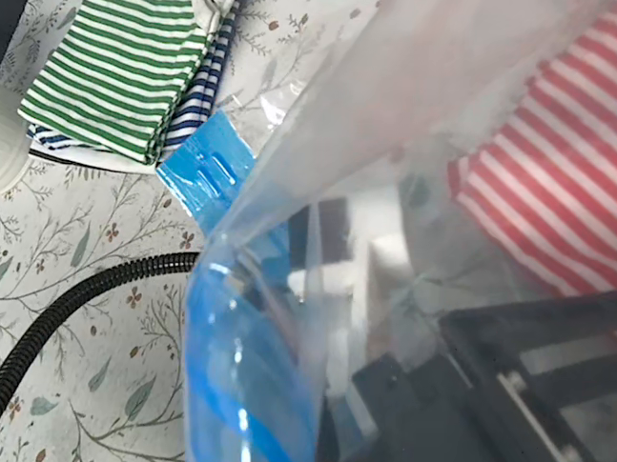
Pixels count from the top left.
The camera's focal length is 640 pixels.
Depth of the surface at x=197, y=59 from the viewer? A rough figure will do.

Approx. 17 inches

More than 20 inches between the camera and the surface at x=139, y=137? (yes/no)

No

Please tell me the depth of the surface at x=94, y=321 as seen from the camera. A rough figure will do.

Approx. 18 inches

Give the depth of the surface at x=10, y=26 relative to the camera. A rough figure will do.

Approx. 30 inches

Is the distance from the camera to the surface at x=93, y=162 smaller than the distance from the camera to the surface at x=4, y=54? (yes/no)

Yes

What's the z-distance of the surface at x=235, y=58 from the camera? A rough figure will do.

Approx. 18 inches

